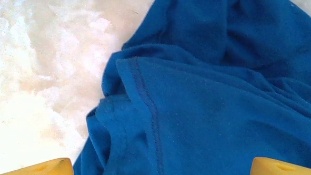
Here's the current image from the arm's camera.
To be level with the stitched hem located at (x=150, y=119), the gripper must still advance 62 mm.
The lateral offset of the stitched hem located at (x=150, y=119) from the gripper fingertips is 8 mm left.
